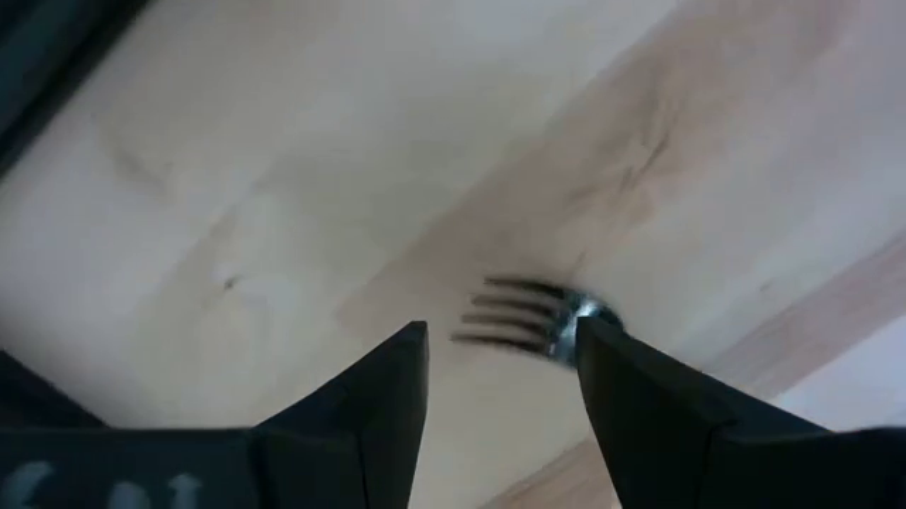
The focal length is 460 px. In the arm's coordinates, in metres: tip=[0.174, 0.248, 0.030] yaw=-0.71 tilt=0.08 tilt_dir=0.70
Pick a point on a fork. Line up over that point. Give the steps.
Fork: pixel (532, 308)
Going straight down, the gripper lands at: (487, 286)
Gap right in the picture ~ 0.015 m
Gap up in the picture ~ -0.008 m
Picture right, in the arm's axes = (cos(yaw), sin(yaw)) = (cos(-0.71), sin(-0.71)) = (0.758, -0.652)
Picture up, in the arm's axes = (-sin(yaw), cos(yaw)) = (0.652, 0.758)
Move = gap right * picture right + gap up * picture up = 0.015 * (0.758, -0.652) + (-0.008) * (0.652, 0.758) = (0.006, -0.016) m
New position = tip + move = (0.174, 0.248) + (0.006, -0.016) = (0.180, 0.232) m
Length of the move = sqrt(0.006**2 + (-0.016)**2) = 0.017 m
Lined up before the move (within 0.02 m)? 0.017 < 0.02, so yes
